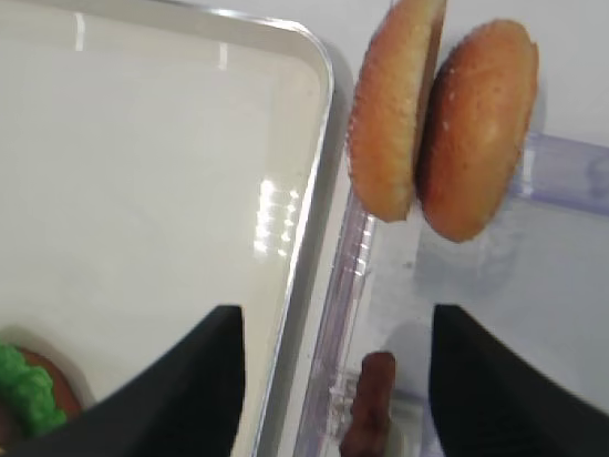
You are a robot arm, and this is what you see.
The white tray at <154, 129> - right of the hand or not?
no

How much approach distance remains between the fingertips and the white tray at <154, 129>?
around 20.6 centimetres

